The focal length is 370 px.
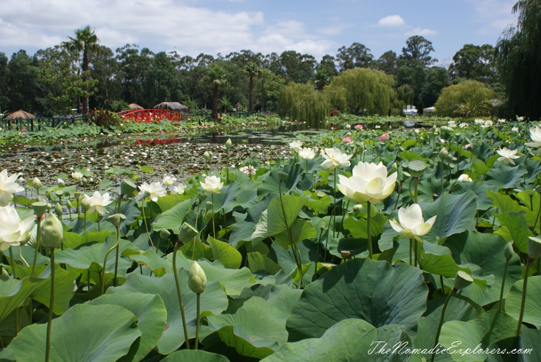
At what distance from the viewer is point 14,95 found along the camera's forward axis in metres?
31.5

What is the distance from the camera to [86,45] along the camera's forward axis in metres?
15.9

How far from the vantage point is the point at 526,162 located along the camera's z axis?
6.05 ft

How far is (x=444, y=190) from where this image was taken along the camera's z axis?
5.55ft

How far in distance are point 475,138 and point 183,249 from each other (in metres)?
3.60

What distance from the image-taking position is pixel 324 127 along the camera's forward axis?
58.3 feet

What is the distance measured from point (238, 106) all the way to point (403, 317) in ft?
120

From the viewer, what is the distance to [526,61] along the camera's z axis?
10945 mm

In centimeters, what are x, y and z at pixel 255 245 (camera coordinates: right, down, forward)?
(-4, 19, 107)

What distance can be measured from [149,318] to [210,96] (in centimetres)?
3968

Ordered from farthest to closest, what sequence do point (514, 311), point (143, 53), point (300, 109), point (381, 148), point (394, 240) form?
point (143, 53) → point (300, 109) → point (381, 148) → point (394, 240) → point (514, 311)

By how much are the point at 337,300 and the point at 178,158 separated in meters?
6.56

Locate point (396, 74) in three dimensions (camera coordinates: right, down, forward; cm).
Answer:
(2048, -1725, 5978)

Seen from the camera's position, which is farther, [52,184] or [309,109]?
[309,109]

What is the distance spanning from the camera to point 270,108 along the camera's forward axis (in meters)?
37.2

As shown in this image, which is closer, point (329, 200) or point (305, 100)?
point (329, 200)

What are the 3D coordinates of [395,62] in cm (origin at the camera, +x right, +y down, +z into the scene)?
(2295, -2163, 6731)

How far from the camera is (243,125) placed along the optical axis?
821 inches

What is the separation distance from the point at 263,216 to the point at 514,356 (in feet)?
2.09

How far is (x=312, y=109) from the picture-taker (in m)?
19.7

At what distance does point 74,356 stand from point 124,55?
43.8 m

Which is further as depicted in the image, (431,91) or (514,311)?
(431,91)

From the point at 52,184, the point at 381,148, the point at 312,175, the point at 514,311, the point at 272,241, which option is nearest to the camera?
the point at 514,311
